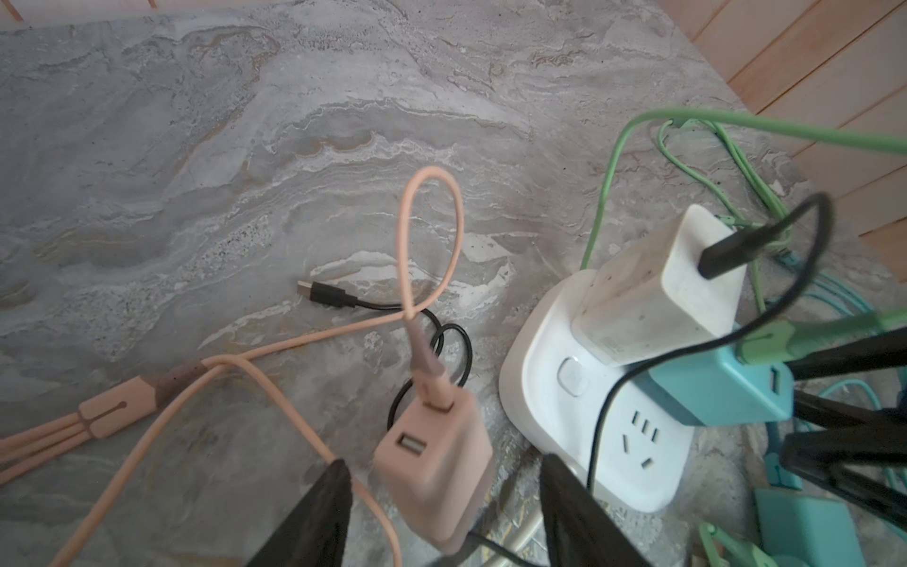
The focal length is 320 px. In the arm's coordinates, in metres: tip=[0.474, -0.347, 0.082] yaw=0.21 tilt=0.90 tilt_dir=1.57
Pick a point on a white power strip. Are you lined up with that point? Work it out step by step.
White power strip: pixel (555, 382)
Where the gripper would land, going straight down: (406, 460)
Error right in the picture ≈ 0.066 m
Error up in the picture ≈ 0.031 m
Picture right, in the arm's axes = (cos(yaw), sin(yaw)) = (cos(0.21), sin(0.21)) = (0.978, 0.208)
Picture up, in the arm's axes = (-sin(yaw), cos(yaw)) = (-0.208, 0.978)
Move = error right × picture right + error up × picture up = 0.066 × (0.978, 0.208) + 0.031 × (-0.208, 0.978) = (0.058, 0.044) m
Goal = tip + move = (0.474, -0.347) + (0.058, 0.044) = (0.532, -0.303) m
Distance to move = √(0.058² + 0.044²) = 0.073 m
Lined up (within 0.02 m)? 0.073 ≥ 0.02, so no
